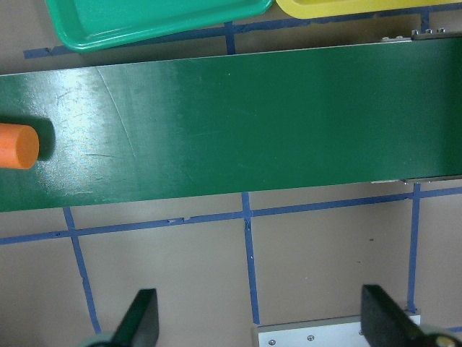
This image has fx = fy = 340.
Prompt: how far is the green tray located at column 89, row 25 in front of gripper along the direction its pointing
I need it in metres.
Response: 0.257 m

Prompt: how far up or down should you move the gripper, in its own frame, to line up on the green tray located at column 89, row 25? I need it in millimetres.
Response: up by 204 mm

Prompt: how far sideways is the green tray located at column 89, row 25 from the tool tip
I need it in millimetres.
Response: left by 181 mm

